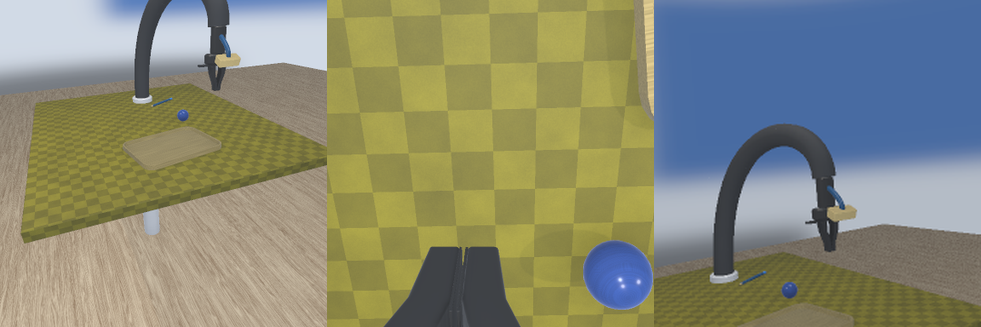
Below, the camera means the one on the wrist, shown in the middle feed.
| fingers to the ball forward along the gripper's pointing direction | 3.3 inches |
